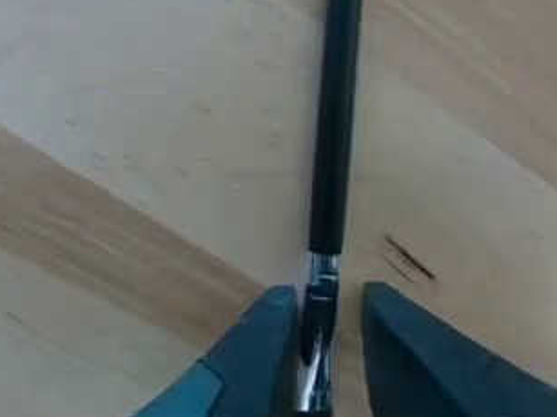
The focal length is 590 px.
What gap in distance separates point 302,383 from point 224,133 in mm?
45

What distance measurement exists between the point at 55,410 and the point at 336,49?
0.08 metres

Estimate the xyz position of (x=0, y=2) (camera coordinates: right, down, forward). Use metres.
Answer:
(-0.043, -0.032, 0.092)

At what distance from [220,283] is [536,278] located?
0.187 ft

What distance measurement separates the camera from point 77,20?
9.3cm

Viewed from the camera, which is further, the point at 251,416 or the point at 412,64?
the point at 412,64

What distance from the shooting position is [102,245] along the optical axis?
101 mm

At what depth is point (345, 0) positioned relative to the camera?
0.304 feet

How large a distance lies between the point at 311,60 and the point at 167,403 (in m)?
0.06

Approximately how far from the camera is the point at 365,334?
0.10 metres

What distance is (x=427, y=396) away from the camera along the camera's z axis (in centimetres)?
7.4

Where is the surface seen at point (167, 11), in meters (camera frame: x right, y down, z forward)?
(-0.018, -0.031, 0.093)

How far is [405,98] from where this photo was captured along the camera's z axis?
0.10 m

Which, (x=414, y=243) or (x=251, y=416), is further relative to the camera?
(x=414, y=243)

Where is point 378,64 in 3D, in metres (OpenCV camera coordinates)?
(0.016, -0.024, 0.097)

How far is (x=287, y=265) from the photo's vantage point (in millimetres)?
103

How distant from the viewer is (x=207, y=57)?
0.313 ft

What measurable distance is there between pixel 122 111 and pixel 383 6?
0.149 ft

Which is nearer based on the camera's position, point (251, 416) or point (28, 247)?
point (251, 416)

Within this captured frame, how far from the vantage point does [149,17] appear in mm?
93
